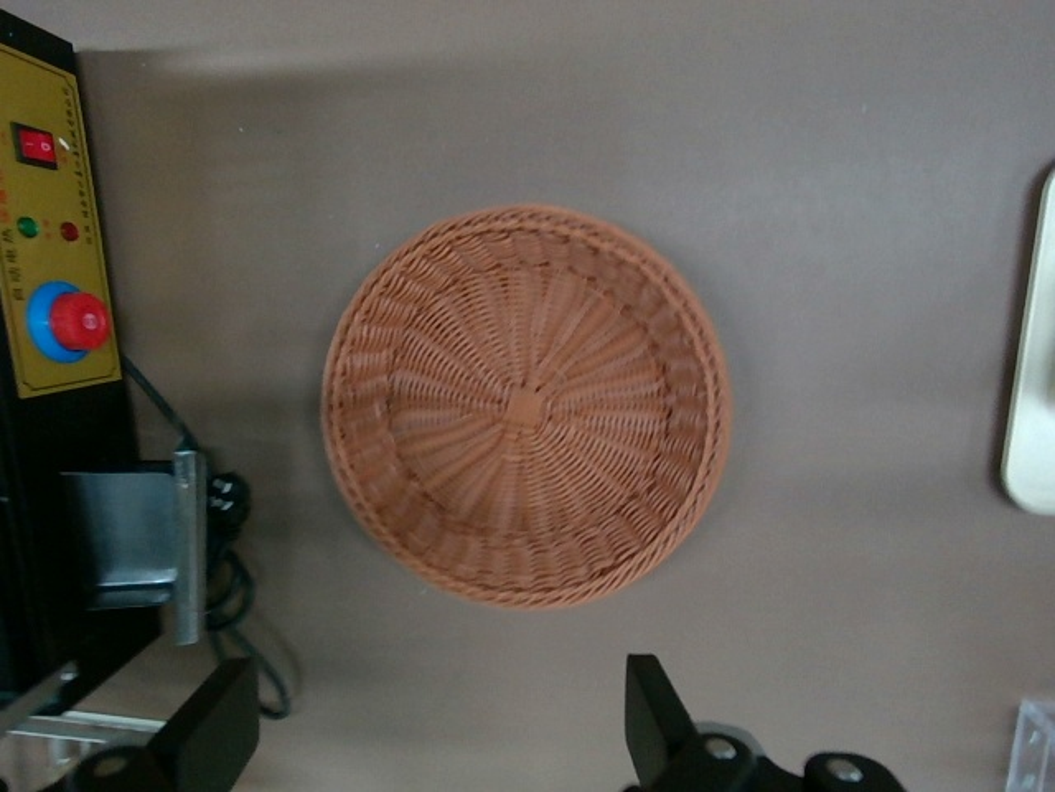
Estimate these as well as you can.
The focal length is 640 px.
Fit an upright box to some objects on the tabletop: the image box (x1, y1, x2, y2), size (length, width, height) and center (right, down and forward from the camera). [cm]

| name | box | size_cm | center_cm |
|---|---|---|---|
| brown wicker basket | [323, 206, 730, 609] | [28.1, 28.0, 5.8] | [-0.1, 1.0, 48.2] |

